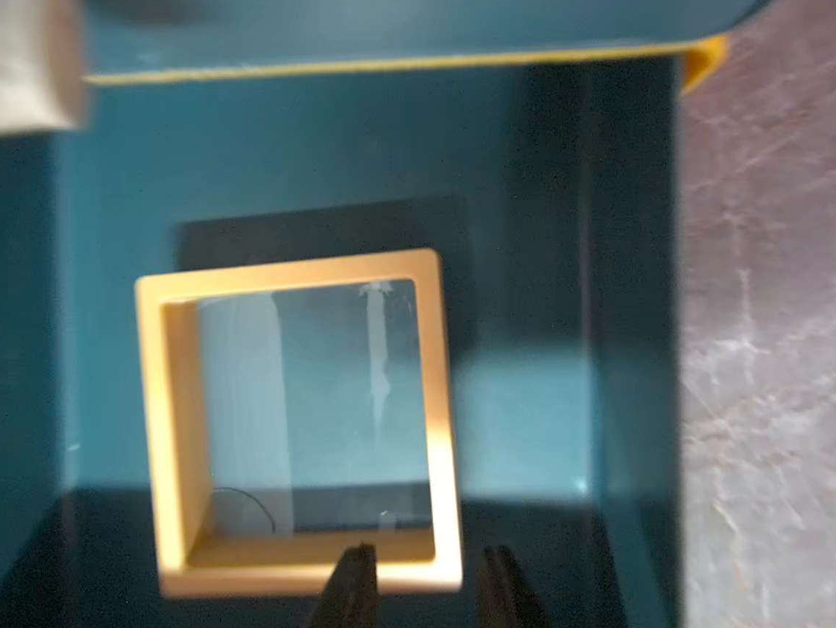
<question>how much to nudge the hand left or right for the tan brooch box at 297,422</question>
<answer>Estimate: 4.2 cm to the left.</answer>
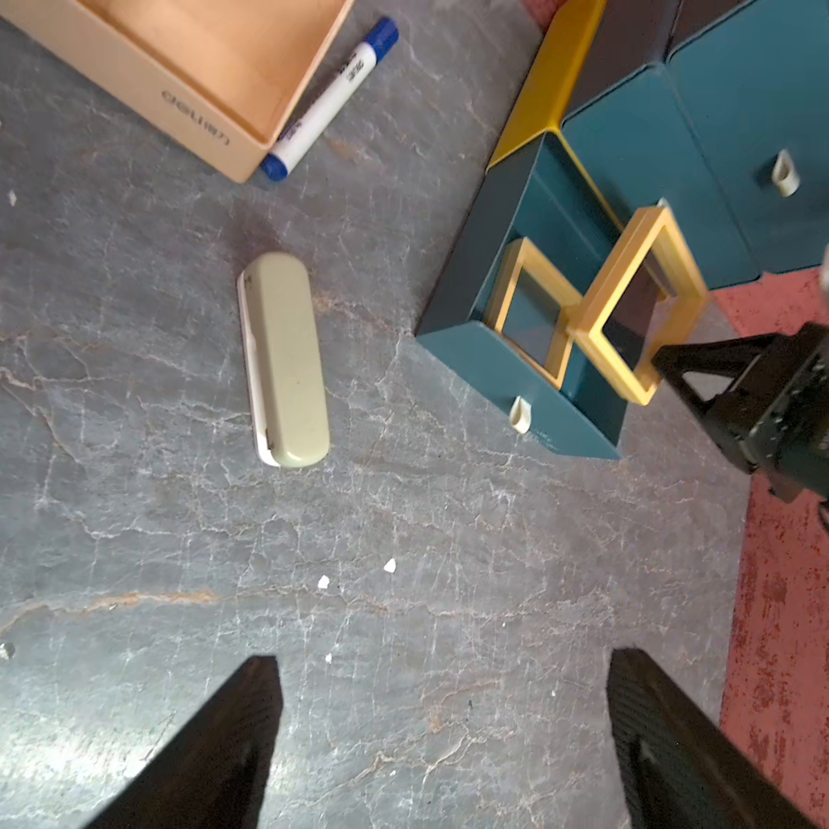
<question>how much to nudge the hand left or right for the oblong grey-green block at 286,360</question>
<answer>Estimate: 8.1 cm to the left.</answer>
